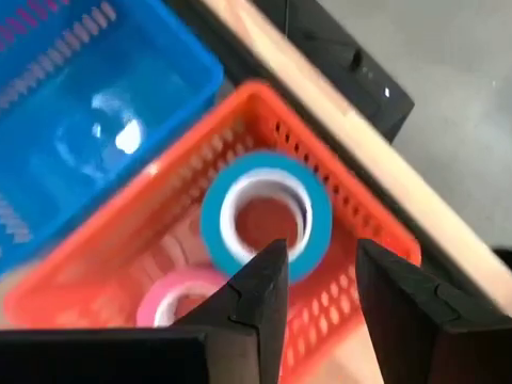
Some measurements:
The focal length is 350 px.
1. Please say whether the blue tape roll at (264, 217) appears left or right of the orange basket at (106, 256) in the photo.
right
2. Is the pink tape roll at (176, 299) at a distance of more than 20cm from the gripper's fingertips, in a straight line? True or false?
False.
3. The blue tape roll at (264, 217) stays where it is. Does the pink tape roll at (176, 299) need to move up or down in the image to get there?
up
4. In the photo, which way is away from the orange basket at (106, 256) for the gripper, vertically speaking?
up
